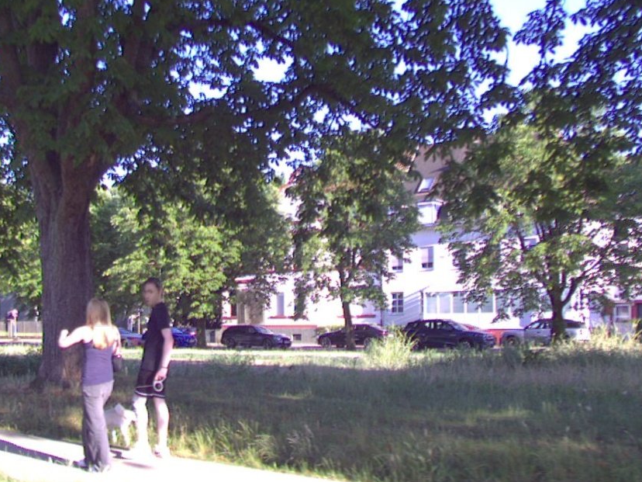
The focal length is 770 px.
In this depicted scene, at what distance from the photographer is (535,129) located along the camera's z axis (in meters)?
10.3

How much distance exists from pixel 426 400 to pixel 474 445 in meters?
3.86

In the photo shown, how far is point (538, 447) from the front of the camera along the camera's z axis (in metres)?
7.21

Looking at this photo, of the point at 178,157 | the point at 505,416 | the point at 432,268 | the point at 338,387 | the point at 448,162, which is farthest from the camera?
the point at 432,268

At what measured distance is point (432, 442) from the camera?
303 inches

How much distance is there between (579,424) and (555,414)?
82 centimetres

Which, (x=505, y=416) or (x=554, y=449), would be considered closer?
(x=554, y=449)

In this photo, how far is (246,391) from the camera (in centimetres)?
1286

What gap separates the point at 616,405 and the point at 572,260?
25.2m

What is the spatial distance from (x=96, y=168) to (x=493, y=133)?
6.02m

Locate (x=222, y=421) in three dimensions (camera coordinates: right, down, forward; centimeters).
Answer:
(-121, 216, 933)

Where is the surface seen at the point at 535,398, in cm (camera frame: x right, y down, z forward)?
(296, 215, 1124)

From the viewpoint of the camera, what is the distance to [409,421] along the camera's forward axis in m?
8.90

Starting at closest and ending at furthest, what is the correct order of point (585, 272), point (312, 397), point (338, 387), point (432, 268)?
point (312, 397), point (338, 387), point (585, 272), point (432, 268)

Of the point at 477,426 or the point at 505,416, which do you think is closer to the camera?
the point at 477,426

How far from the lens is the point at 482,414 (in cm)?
963

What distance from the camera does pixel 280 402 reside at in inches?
439

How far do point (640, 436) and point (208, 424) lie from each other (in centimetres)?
467

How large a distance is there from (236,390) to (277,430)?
4774 mm

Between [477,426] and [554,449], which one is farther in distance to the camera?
[477,426]

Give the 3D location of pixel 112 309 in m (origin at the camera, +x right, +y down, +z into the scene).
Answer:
(-1.92, 0.60, 6.92)

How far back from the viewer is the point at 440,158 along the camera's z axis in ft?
35.0

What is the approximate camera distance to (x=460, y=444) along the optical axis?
7.55 metres
